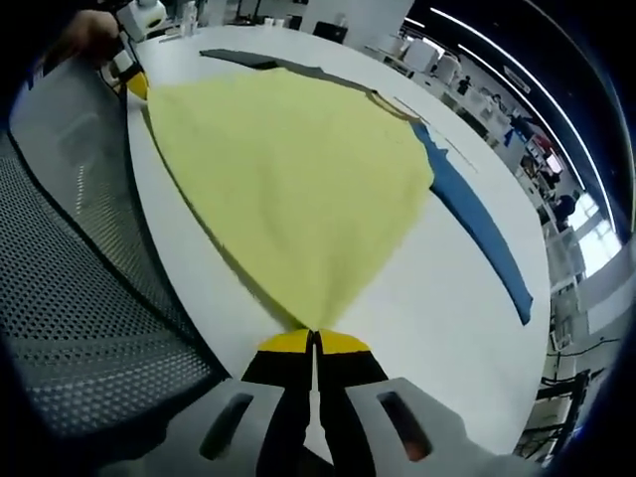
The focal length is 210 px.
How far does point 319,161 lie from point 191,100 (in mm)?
218

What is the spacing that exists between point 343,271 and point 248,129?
0.589 feet

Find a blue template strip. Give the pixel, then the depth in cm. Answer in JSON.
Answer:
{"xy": [477, 224], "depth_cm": 25.2}

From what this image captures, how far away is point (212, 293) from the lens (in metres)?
0.121

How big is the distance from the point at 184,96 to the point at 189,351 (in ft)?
1.087

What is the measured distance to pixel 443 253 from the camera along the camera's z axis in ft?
0.652

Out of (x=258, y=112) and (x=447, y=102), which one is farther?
(x=447, y=102)

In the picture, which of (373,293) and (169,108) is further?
(169,108)

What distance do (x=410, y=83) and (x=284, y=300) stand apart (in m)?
1.052

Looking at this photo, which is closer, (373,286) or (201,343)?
(201,343)

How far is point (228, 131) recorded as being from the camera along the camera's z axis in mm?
194

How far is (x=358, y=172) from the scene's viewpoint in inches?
8.37

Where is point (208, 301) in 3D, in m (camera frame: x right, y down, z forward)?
(-0.068, 0.040, 0.118)

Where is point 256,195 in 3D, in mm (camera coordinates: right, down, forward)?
(-47, -35, 165)

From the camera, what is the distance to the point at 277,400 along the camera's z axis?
0.164 feet

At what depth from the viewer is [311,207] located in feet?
0.569

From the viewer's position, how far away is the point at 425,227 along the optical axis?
0.209 metres

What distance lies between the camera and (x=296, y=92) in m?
0.278
